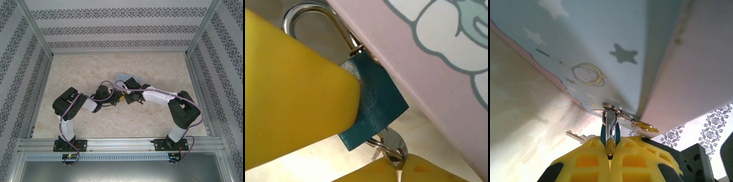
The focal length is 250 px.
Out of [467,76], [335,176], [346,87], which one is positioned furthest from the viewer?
[335,176]

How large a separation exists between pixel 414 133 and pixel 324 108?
0.237 feet

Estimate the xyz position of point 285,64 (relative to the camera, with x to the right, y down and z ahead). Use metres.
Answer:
(-0.018, -0.006, 0.058)

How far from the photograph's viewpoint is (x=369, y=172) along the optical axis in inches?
3.13

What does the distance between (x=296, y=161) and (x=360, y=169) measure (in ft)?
0.22

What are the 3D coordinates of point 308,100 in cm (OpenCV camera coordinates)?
(-1.4, 0.2, 6.4)

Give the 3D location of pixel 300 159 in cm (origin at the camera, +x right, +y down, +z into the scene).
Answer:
(-3.4, 3.6, 14.0)

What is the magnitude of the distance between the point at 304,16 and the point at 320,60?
0.08 m

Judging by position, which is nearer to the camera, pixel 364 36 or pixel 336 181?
pixel 364 36

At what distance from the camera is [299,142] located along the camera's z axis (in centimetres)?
6.2

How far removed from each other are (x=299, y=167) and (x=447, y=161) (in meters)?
0.08

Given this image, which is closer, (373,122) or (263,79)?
(263,79)

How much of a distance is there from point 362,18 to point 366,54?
0.088 feet

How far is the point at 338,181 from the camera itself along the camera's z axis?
76 millimetres

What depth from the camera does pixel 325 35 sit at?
0.13m

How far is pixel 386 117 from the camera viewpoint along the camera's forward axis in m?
0.08

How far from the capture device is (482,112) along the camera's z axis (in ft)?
0.16

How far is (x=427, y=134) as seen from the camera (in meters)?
0.13

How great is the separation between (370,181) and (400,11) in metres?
0.05

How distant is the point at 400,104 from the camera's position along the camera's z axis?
0.265 ft

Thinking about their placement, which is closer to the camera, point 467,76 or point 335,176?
point 467,76

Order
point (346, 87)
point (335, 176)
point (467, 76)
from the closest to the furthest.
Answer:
1. point (467, 76)
2. point (346, 87)
3. point (335, 176)

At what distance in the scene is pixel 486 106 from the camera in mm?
48
